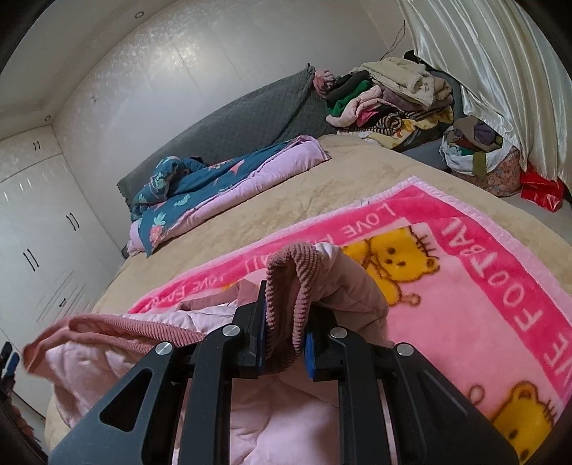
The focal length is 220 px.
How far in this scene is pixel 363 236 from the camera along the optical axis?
0.432m

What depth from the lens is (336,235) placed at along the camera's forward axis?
1.563 ft

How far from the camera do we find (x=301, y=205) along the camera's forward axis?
74.9 centimetres

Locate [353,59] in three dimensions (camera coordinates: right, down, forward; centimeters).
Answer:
(64.5, -164.9, 150.3)

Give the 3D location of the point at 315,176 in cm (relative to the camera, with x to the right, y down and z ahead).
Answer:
(13.1, -25.5, 93.5)

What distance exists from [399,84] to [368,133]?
42.7cm

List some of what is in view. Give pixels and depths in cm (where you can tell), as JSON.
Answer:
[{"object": "pink cartoon blanket", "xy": [483, 286]}, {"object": "pink ribbed cuff", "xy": [286, 286], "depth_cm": 8.6}]

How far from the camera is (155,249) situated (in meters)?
1.225

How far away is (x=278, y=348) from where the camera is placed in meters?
0.088

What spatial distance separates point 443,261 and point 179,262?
2.977 ft

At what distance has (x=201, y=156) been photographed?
5.640 feet

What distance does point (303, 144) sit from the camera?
1.080 metres

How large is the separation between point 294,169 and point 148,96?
1834 millimetres

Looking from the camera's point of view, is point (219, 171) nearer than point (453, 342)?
No

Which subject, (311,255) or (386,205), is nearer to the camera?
(311,255)

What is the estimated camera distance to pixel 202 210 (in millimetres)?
1097

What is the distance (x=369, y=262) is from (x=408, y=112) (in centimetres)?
130.6

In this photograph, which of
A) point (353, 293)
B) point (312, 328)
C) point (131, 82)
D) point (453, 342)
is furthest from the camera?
point (131, 82)
